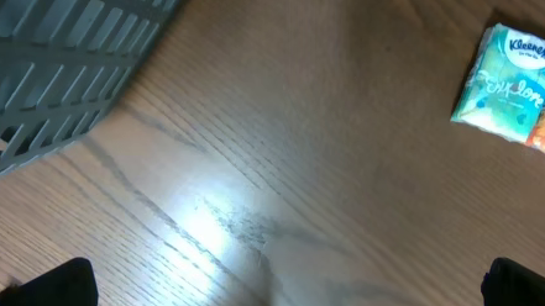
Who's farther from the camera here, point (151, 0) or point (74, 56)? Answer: point (151, 0)
